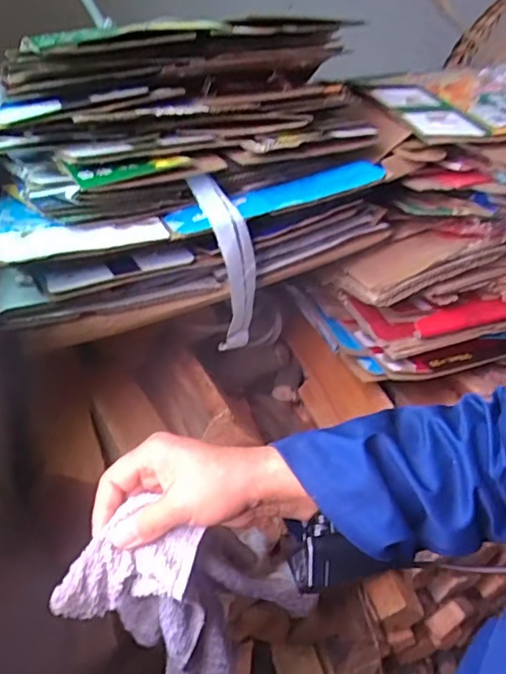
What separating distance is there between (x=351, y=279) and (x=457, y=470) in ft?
1.268

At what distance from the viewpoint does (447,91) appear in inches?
29.64

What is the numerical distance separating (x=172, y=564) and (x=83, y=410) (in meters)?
0.362

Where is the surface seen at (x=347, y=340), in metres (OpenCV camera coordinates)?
(0.132, 0.005, 0.783)

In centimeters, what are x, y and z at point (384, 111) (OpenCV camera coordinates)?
(17.0, -29.2, 71.0)

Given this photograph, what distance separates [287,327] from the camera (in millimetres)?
1007

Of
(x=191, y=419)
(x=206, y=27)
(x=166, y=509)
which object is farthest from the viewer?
(x=191, y=419)

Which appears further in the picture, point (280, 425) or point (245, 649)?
point (280, 425)

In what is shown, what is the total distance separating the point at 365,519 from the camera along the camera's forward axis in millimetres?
361

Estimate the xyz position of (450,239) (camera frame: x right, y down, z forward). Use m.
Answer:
(0.256, -0.126, 0.718)

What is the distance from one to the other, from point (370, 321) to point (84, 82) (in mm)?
441

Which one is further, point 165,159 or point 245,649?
point 245,649

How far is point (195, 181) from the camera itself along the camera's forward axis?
0.598m

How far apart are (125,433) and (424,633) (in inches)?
27.27

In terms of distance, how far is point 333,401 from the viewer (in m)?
0.847

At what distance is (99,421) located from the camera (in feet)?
2.177

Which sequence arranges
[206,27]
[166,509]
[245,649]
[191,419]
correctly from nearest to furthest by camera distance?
[166,509] < [206,27] < [191,419] < [245,649]

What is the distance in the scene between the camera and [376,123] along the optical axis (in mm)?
681

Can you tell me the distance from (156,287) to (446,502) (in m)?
0.375

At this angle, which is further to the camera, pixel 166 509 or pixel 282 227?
pixel 282 227

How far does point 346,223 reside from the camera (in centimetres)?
66.3

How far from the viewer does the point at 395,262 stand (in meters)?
0.710

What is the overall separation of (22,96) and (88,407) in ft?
1.183
